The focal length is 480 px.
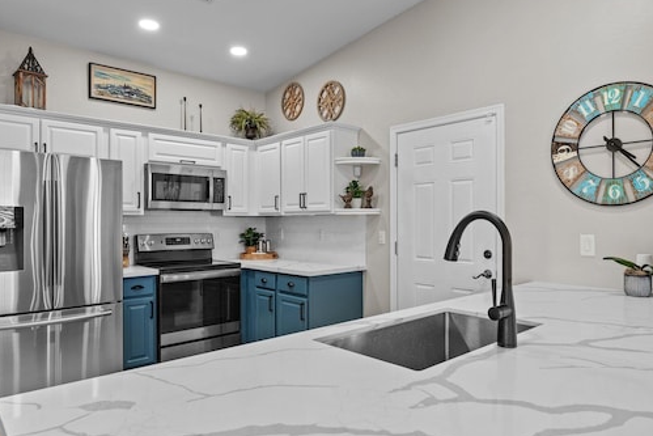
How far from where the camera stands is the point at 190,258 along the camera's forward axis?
4.59 m

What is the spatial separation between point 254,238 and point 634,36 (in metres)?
3.69

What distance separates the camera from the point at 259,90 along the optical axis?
5.17 m

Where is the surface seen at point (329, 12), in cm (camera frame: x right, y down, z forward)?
(3, -159, 370)

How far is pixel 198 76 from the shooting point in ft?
15.5

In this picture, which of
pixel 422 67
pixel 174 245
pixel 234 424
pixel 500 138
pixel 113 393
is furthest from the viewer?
pixel 174 245

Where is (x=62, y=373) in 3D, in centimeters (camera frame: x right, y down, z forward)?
(-171, 101, 323)

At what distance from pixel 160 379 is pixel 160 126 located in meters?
3.78

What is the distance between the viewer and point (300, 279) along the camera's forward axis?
376 centimetres

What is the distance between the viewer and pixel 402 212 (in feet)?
12.1

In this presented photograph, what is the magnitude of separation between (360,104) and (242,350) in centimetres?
306

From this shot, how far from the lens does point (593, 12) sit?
260cm

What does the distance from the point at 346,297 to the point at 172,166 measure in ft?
6.12

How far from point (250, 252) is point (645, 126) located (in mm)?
3616

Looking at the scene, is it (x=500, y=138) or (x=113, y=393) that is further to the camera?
(x=500, y=138)

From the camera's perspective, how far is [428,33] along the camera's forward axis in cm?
353

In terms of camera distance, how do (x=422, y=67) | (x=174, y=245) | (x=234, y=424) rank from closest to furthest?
(x=234, y=424), (x=422, y=67), (x=174, y=245)

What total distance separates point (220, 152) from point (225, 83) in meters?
0.83

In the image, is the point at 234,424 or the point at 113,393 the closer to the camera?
the point at 234,424

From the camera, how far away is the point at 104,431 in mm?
860

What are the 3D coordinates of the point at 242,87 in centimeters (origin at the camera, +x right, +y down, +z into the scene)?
(-86, -136, 504)

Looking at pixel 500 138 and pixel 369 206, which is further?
pixel 369 206

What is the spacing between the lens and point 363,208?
3.90m
